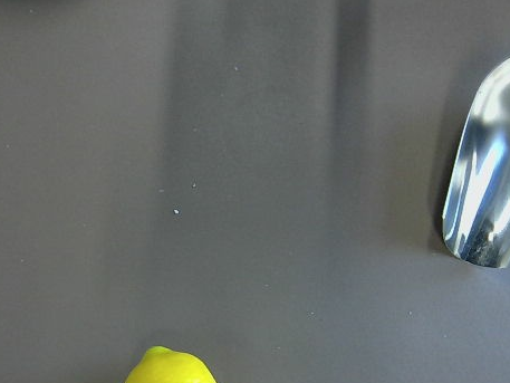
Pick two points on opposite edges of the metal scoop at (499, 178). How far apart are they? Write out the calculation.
True span ~ 13.5 cm
Opposite edges: (499, 66), (499, 267)
Span in pixels = 267 - 66 = 201 px
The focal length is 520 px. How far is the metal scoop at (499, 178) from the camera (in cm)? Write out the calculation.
Depth = focal length * true span / span in pixels = 520 * 13.5 / 201 = 34.9 cm
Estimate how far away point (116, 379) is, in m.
0.358
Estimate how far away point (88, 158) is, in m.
0.385
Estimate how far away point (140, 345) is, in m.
0.361
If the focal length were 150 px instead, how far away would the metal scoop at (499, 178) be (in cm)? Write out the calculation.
Depth = focal length * true span / span in pixels = 150 * 13.5 / 201 = 10.1 cm
